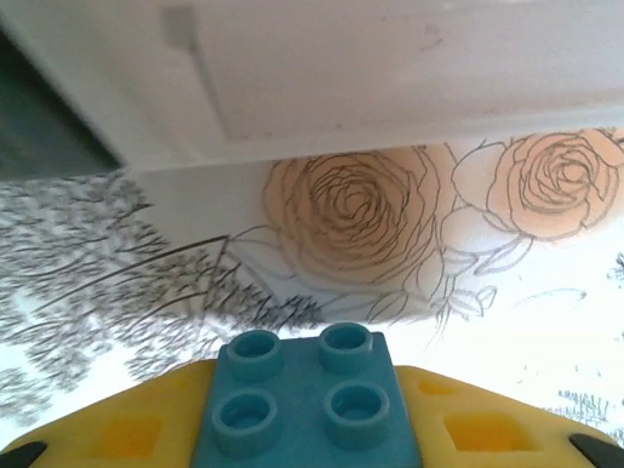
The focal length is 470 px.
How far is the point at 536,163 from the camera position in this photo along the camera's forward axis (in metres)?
0.10

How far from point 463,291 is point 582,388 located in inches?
1.59

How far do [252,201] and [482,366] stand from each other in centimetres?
6.7

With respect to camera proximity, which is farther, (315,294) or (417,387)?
(315,294)

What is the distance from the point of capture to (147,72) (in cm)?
4.8

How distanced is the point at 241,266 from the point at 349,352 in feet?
0.12

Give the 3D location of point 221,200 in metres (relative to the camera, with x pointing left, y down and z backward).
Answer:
(0.019, -0.007, -0.100)

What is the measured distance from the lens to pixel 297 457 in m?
0.07

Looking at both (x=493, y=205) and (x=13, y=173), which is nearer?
(x=13, y=173)

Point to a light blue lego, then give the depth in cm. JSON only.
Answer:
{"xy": [304, 414], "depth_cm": 7.3}

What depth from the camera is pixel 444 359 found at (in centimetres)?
11.3

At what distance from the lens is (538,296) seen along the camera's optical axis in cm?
10.8

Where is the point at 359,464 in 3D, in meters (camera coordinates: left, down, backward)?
(-0.006, 0.031, -0.064)

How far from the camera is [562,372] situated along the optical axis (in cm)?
11.4

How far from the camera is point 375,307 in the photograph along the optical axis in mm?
108

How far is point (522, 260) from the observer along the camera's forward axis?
4.12 inches

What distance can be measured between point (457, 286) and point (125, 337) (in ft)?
0.26
